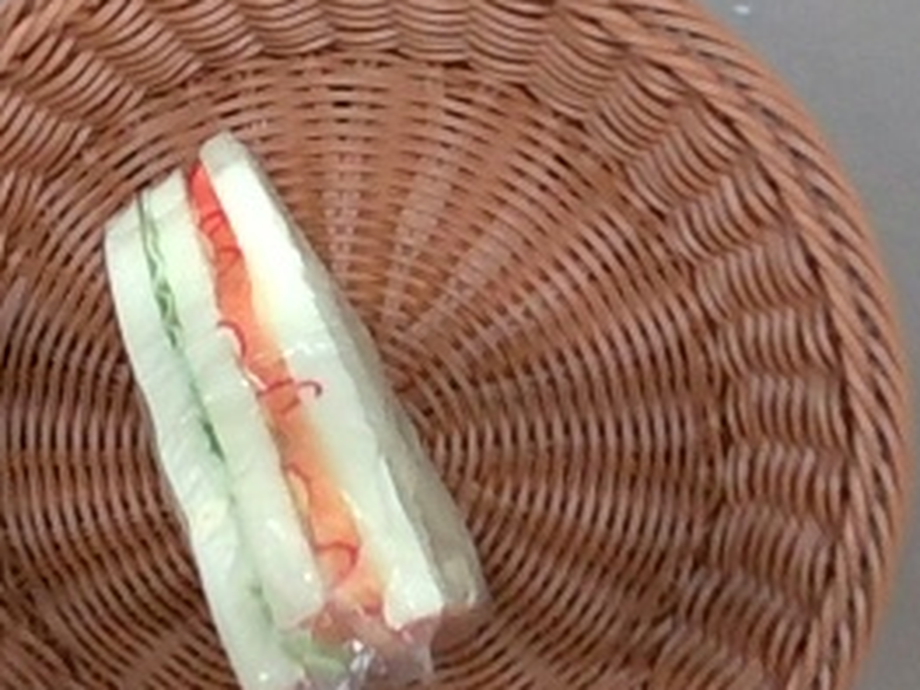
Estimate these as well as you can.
**Width of the sandwich please. Give it in cm. A rough figure will do. Say it as you would aloud.**
Six centimetres.

**The basket and the sandwich: which of them is farther from the lens?**
The basket.

**Length of the straight line joining the basket at column 683, row 236 and the sandwich at column 274, row 460 (cm)? A rough figure will do. Say it as you would aloud.**
Fifteen centimetres.

